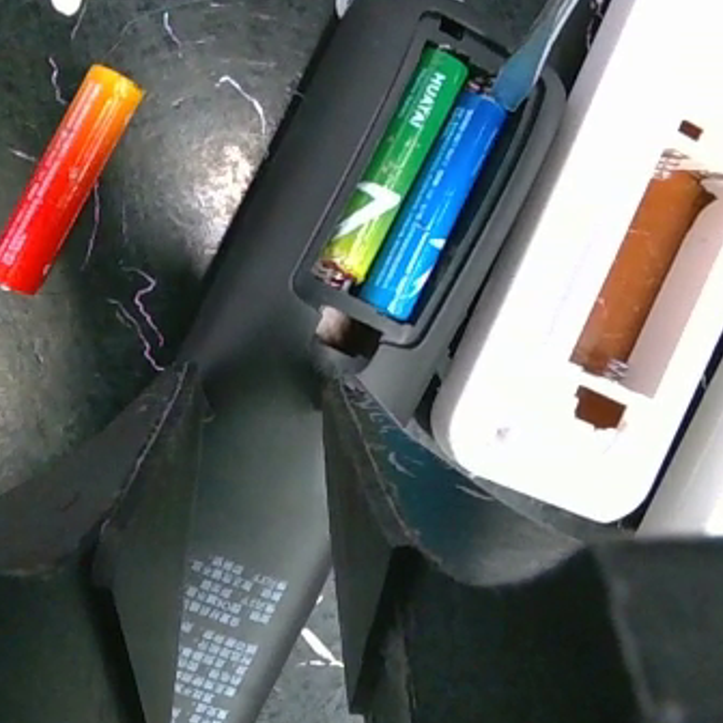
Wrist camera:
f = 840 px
[request] From the camera's spot, on which side of the green battery near x=435, y=84 should I tell someone to look for the red-orange battery near x=102, y=110, right or left?
[reply] Left.
[request] To pan the camera from the red-orange battery near x=102, y=110 toward the green battery near x=435, y=84, which way should it not turn, left or right?
[reply] Left.
[request] When handing tools across in bottom-to-top image order, which of the blue battery near x=412, y=250 or the red-orange battery near x=102, y=110 passes over first?
[reply] The blue battery.
